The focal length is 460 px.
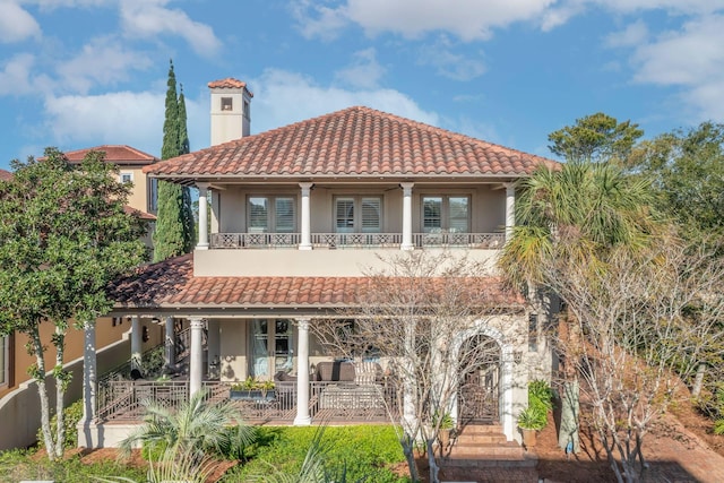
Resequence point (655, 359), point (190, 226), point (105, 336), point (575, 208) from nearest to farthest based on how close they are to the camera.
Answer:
point (655, 359) → point (575, 208) → point (105, 336) → point (190, 226)

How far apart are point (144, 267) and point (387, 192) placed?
9.28 m

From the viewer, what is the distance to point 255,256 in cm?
1536

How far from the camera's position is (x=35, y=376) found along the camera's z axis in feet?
41.6

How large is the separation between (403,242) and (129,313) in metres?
8.72

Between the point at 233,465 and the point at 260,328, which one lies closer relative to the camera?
the point at 233,465

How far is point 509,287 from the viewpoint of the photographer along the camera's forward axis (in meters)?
13.8

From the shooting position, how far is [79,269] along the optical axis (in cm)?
1178

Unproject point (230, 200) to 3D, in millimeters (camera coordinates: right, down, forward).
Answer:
(-5018, -1551, 17594)

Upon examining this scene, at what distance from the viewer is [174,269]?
16094 mm

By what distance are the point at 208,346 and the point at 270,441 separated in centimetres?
624

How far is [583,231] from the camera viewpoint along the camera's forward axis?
1252 cm

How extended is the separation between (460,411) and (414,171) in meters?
7.65

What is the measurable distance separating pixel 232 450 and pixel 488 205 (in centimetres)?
1182

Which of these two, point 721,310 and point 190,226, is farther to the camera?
point 190,226

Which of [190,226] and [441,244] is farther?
[190,226]

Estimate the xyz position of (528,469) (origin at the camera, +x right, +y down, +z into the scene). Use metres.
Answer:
(4.60, 6.30, 12.73)

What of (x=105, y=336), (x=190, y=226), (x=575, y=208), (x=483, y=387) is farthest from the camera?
(x=190, y=226)

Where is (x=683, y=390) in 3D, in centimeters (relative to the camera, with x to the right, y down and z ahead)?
(1292, 599, 1855)

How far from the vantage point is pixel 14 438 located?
46.3 feet

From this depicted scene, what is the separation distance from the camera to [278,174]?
1471 cm

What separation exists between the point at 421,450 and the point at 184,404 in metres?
6.68

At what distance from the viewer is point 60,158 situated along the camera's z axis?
531 inches
